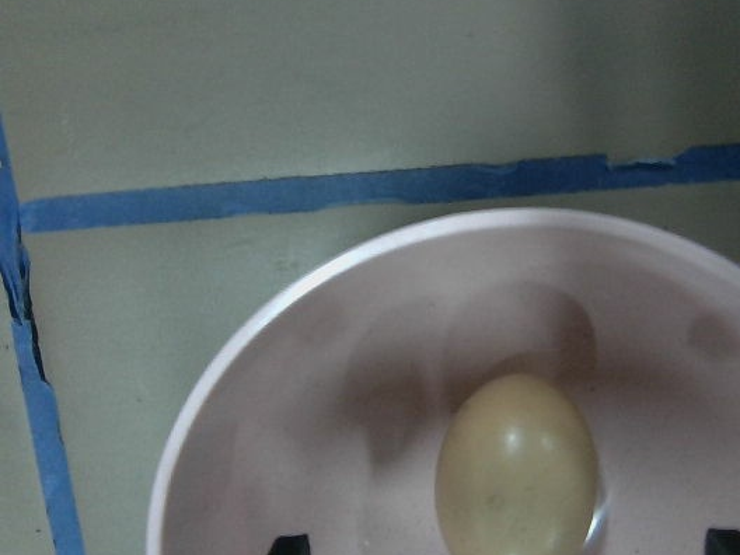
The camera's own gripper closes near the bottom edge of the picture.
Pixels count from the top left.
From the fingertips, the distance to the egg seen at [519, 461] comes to 0.9 in.
